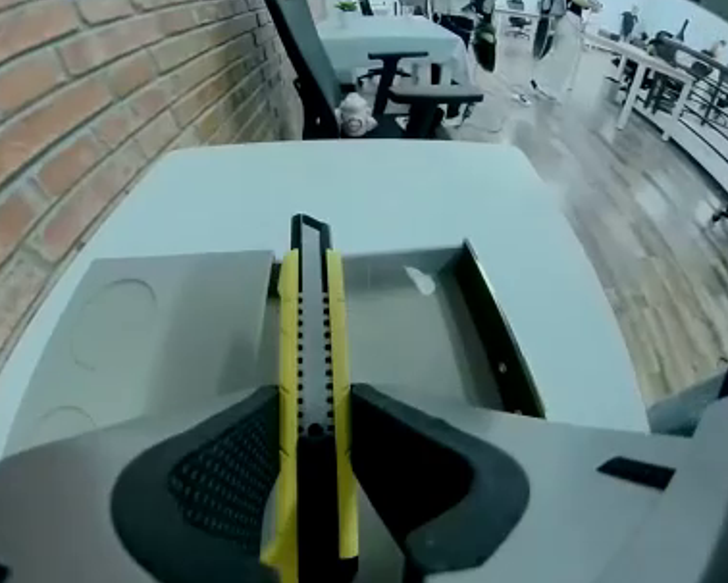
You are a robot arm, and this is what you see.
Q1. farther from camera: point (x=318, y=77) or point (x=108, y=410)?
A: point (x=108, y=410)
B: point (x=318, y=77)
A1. B

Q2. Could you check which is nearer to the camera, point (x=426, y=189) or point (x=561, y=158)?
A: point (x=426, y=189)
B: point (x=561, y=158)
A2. A

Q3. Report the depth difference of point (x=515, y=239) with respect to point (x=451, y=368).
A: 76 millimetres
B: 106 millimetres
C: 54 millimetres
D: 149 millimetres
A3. A

